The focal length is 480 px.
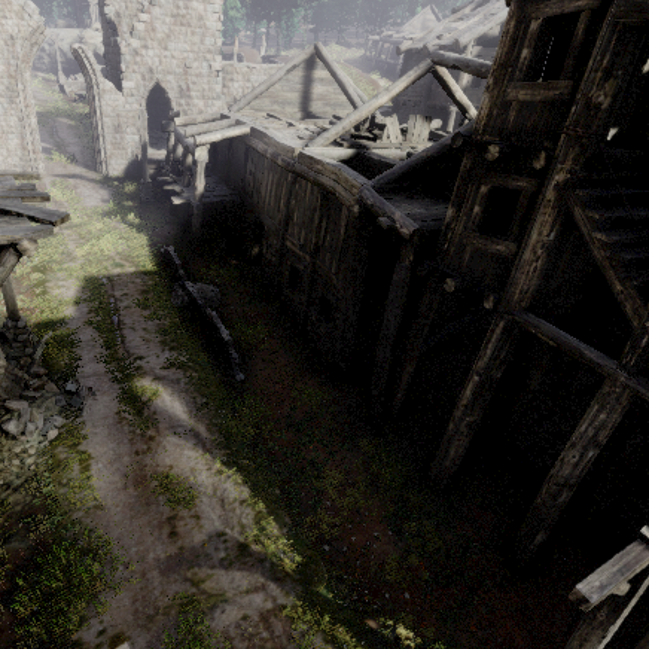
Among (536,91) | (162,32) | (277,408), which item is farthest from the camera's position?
(162,32)

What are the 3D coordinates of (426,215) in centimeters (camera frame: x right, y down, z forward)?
(251, -277, 1254)

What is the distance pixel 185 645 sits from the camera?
7983 mm

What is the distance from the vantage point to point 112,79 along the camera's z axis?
29184 mm

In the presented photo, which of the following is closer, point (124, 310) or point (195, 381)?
point (195, 381)

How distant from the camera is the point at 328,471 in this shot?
38.7 ft

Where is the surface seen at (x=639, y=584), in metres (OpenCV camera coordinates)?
(3.59, 3.01, 5.92)

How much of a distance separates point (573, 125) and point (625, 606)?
23.1 ft

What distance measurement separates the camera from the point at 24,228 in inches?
280

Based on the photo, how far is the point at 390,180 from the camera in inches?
522

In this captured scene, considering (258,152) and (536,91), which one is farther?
(258,152)

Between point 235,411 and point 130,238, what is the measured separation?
1201 centimetres

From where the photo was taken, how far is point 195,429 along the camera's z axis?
1228cm

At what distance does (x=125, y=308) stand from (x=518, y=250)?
1302 centimetres

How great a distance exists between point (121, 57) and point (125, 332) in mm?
19209

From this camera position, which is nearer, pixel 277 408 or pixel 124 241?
pixel 277 408

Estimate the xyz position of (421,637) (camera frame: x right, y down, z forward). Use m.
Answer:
(1.76, 5.83, 9.02)

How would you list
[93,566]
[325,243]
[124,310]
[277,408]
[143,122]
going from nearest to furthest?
1. [93,566]
2. [277,408]
3. [325,243]
4. [124,310]
5. [143,122]

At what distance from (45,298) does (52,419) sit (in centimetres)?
661

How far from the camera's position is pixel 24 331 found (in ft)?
43.7

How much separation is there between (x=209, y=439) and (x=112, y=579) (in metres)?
4.05

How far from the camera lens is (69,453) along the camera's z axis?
35.9ft

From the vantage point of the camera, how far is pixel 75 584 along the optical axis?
8.24 m
